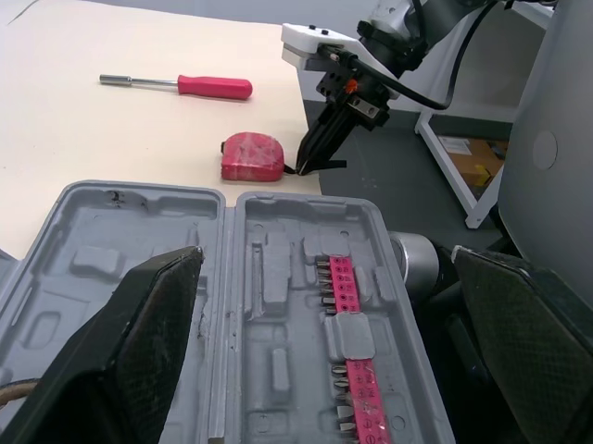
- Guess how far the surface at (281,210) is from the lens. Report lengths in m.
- Approx. 0.297 metres
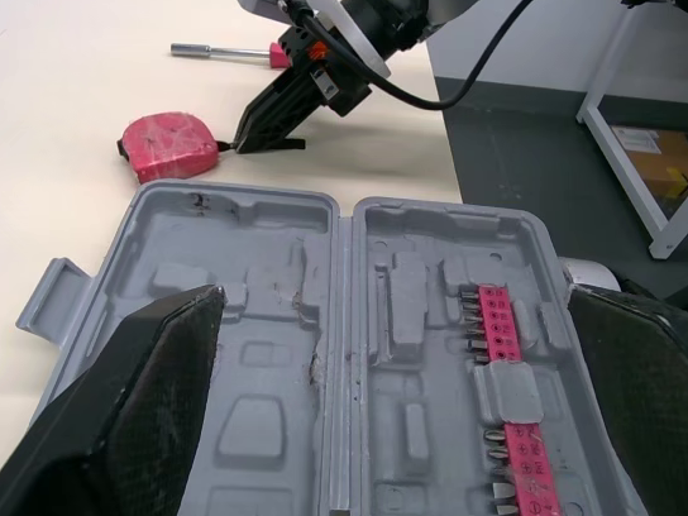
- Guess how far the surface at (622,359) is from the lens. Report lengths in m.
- Approx. 0.081 metres
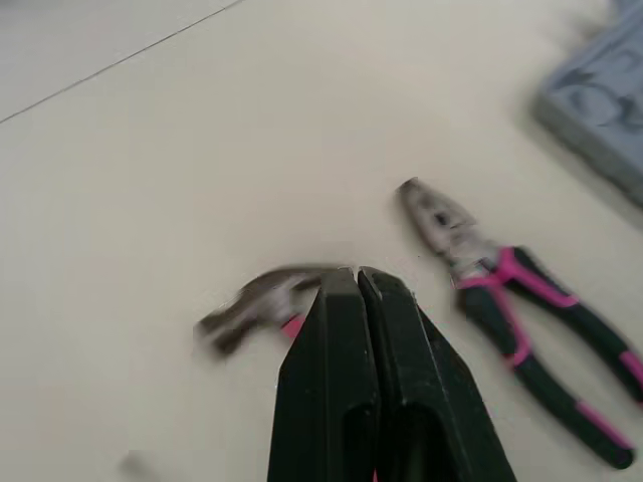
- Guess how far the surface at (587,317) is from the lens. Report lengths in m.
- Approx. 0.183 metres
